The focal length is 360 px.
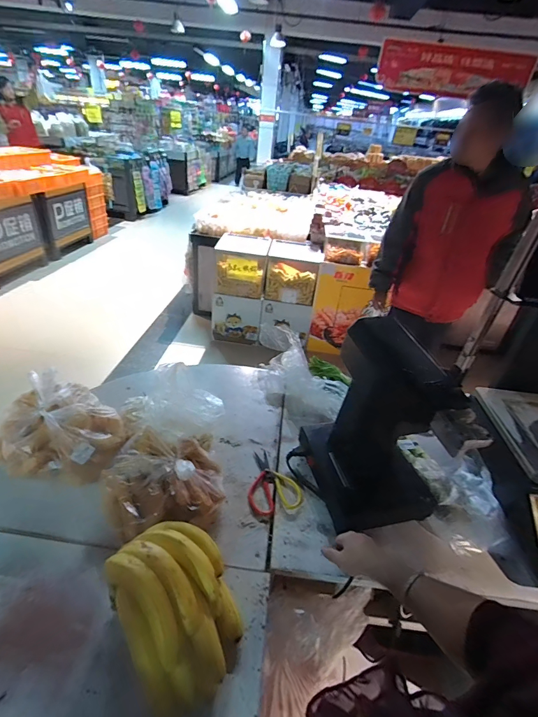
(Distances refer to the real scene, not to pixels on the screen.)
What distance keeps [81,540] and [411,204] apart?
161.8 centimetres

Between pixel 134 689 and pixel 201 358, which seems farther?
pixel 201 358

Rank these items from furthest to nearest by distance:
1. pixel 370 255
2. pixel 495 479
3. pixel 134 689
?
pixel 370 255 > pixel 495 479 > pixel 134 689

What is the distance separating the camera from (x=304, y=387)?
41.39 inches

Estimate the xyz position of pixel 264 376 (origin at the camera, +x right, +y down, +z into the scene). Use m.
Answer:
(-0.013, 0.055, 1.128)

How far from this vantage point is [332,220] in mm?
2656

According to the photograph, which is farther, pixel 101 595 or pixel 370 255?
pixel 370 255

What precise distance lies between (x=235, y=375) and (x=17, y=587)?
0.703 meters

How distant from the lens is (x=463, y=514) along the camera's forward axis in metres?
0.729

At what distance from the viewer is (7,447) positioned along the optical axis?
2.348ft

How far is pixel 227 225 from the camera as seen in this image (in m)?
2.783

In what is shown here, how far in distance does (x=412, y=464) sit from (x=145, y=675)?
0.622 metres

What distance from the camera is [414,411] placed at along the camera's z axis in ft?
1.894

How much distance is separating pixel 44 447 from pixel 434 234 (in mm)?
1576

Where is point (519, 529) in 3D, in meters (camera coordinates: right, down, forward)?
(0.498, 0.340, 0.709)

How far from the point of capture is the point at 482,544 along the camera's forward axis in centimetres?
70.6

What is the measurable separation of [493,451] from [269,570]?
0.536 m

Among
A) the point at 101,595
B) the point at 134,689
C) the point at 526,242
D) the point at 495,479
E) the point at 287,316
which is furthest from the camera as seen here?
the point at 287,316

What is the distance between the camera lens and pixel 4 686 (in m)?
0.495

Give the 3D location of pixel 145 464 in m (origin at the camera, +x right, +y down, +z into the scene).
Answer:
(-0.254, 0.218, 0.735)

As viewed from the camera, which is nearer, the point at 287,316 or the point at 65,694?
the point at 65,694

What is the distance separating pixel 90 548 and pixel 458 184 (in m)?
1.550

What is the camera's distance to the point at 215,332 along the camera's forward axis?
9.578 ft
